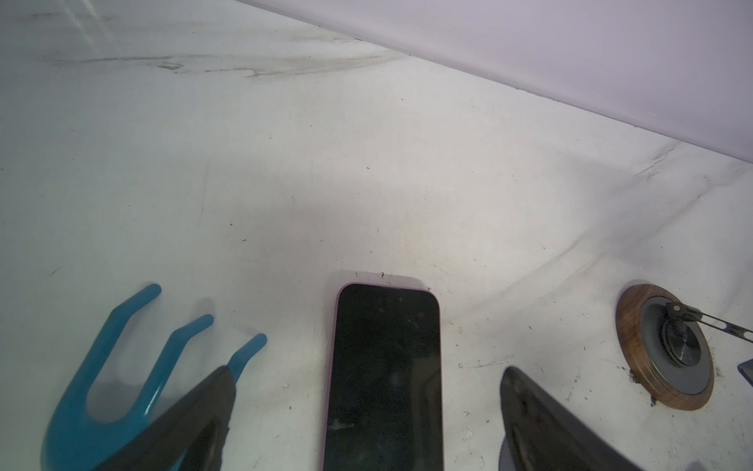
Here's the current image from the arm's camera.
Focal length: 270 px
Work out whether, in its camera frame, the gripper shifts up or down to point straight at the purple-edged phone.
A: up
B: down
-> B: down
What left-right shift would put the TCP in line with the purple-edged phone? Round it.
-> Right by 1 cm
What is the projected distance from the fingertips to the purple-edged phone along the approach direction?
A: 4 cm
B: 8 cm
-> A: 4 cm
